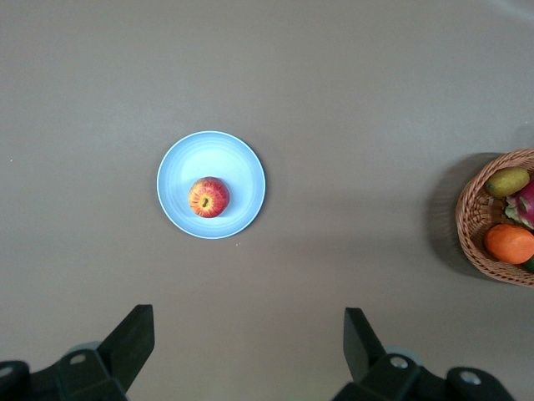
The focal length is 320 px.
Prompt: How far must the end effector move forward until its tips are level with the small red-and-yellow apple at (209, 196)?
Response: 15.8in

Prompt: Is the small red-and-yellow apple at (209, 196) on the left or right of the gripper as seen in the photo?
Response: left

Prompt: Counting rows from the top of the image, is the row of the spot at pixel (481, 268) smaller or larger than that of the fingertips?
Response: smaller

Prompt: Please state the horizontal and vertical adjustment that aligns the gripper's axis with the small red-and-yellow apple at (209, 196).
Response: 3.8in left, 1.6in up

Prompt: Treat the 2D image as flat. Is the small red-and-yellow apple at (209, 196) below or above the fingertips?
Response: above

